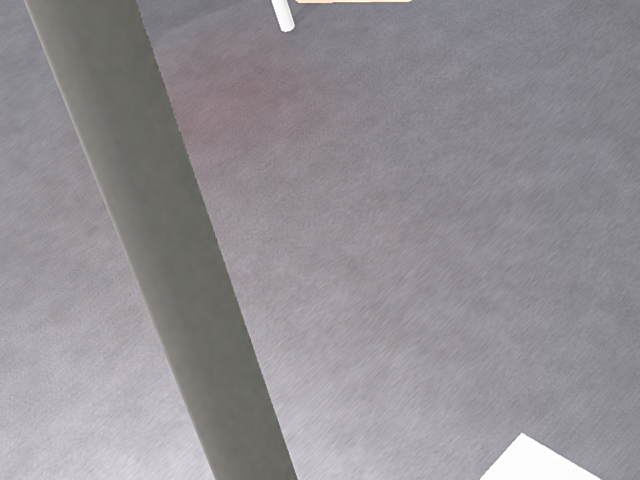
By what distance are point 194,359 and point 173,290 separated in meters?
0.05

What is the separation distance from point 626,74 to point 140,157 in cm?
181.5

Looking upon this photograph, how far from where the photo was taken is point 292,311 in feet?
6.79

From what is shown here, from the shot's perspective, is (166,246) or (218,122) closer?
(166,246)

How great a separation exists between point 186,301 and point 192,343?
0.03m

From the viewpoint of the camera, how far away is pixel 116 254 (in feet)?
7.44

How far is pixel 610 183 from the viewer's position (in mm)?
2093

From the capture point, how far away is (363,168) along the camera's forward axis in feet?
7.43

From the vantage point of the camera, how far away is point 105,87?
0.56 meters

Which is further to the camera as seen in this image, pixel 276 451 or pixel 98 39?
pixel 276 451

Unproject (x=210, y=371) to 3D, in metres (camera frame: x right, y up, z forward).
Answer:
(-0.056, -0.068, 0.663)

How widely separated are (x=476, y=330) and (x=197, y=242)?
1.37 m

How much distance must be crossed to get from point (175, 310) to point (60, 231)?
1.76m

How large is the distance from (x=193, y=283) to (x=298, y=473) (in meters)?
1.26

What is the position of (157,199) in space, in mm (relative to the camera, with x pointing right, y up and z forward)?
(-75, 19, 595)

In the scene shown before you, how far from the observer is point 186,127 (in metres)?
2.47

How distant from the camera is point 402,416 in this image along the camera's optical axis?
6.137ft

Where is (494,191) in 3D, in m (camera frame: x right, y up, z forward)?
(0.290, 0.081, 2.145)

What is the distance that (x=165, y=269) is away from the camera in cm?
62.0

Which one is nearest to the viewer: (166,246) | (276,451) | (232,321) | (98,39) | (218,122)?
(98,39)

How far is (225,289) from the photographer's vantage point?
64.8cm

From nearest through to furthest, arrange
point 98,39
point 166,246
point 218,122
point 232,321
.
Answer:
point 98,39
point 166,246
point 232,321
point 218,122

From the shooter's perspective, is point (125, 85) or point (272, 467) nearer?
point (125, 85)
